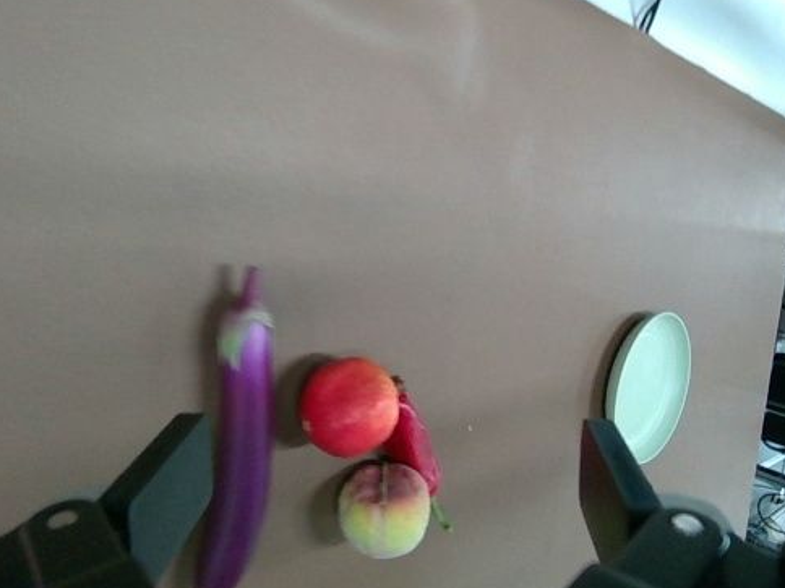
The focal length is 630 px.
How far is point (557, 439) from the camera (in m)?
0.807
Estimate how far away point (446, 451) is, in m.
0.660
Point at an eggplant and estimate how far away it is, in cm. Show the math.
Pixel: (234, 514)
Opposite edges: (221, 432), (273, 437)
Size in the image = sqrt((273 - 221)**2 + (437 - 432)**2) = 52 px
True size ~ 3.7 cm
Depth = focal length * true size / size in the image = 630 * 3.7 / 52 = 44.8 cm
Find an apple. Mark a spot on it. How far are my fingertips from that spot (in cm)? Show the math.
Where the fingertips would meet: pixel (397, 454), depth ~ 16.4 cm
Apple: pixel (383, 501), depth ~ 53.0 cm
Ahead = object depth - fingertip depth = 53.0 - 16.4 = 36.6 cm
Right of the fingertips ~ -3.4 cm
Down from the fingertips ~ 17.8 cm
Total distance = sqrt(ahead**2 + right**2 + down**2) = sqrt(36.6**2 + (-3.4)**2 + 17.8**2) = 40.8 cm
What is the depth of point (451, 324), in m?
0.646
